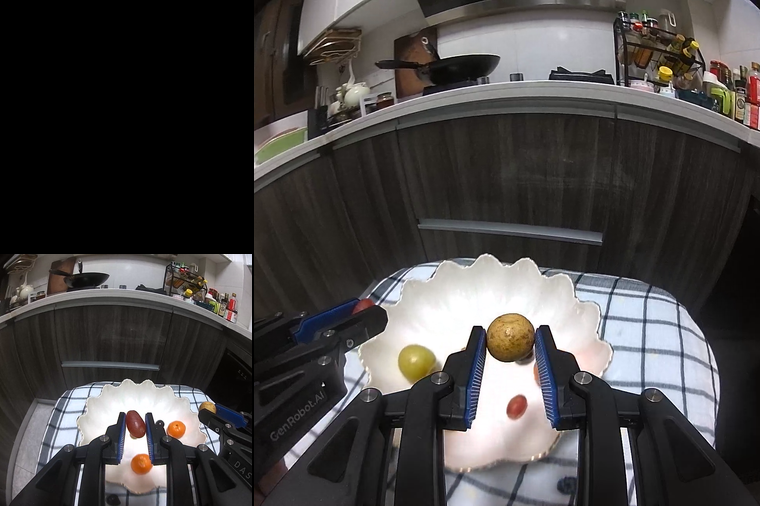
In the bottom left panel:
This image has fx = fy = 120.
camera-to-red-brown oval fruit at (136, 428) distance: 100 mm
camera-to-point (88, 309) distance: 471 mm
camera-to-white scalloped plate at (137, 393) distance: 339 mm
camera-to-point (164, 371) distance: 692 mm
